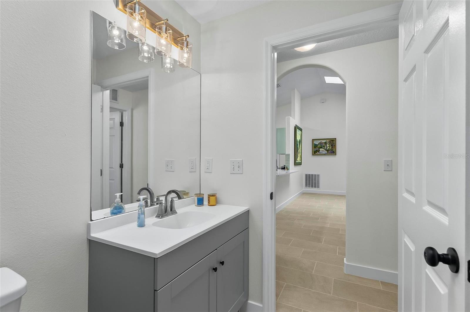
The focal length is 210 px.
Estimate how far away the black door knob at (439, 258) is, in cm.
61.3
